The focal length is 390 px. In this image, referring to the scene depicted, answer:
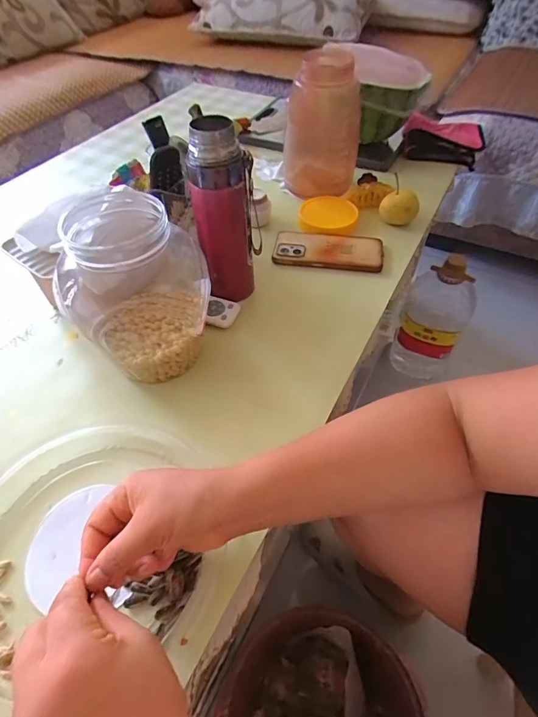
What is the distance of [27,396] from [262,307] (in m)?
0.301

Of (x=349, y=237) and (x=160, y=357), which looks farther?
(x=349, y=237)

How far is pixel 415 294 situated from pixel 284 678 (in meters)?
0.777

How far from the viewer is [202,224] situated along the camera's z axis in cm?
46.0

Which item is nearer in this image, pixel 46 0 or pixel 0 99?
pixel 0 99

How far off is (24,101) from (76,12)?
2.311 feet

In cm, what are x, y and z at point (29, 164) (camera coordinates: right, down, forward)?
(-71.8, -58.1, 118.4)

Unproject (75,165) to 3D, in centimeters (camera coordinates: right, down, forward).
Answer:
(-39.7, -39.6, 80.9)

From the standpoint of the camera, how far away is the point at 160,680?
8.47 inches

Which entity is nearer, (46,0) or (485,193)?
(485,193)

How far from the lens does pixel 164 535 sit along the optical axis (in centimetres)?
26.9

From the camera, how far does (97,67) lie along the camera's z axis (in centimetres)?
133.1

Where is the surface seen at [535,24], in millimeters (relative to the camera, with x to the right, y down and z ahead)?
(986, -1235, 1459)

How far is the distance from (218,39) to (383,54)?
1.292 meters

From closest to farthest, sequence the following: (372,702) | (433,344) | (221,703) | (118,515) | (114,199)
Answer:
1. (118,515)
2. (114,199)
3. (221,703)
4. (372,702)
5. (433,344)

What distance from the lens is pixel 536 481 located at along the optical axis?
0.286 m

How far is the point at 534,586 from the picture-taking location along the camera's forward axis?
0.428 metres

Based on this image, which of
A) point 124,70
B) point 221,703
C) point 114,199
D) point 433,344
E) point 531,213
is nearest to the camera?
point 114,199

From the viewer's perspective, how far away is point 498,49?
1508 millimetres

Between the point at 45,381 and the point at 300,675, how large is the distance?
1.726 ft

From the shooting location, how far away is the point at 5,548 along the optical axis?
0.349 metres

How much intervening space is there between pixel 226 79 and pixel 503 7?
1154 mm

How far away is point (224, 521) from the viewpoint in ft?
0.930
